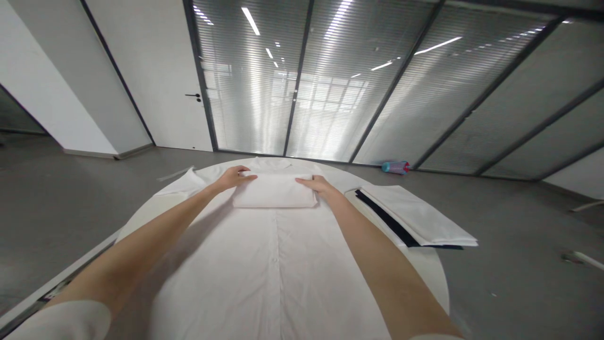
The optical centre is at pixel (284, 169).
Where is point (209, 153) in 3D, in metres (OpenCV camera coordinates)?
(-1.179, -0.343, 2.350)

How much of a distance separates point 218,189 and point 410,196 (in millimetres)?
565

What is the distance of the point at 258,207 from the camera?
445mm

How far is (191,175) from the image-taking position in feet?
1.90

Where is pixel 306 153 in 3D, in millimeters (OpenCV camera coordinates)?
(500, -513, 3442)

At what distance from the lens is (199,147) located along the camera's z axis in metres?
2.32

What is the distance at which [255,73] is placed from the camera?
9.990ft

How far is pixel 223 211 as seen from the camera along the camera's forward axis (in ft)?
1.37

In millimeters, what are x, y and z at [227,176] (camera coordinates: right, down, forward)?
(-158, 23, 416)

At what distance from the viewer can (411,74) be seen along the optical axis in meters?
2.32

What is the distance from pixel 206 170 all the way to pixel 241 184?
0.827ft

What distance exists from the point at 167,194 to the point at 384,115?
2882 mm

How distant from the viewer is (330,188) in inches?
15.77

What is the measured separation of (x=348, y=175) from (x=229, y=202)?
1.657 ft

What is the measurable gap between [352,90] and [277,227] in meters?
7.65

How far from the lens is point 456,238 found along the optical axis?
0.33m

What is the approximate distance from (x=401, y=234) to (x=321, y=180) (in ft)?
0.84

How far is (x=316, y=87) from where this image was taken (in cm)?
683.1
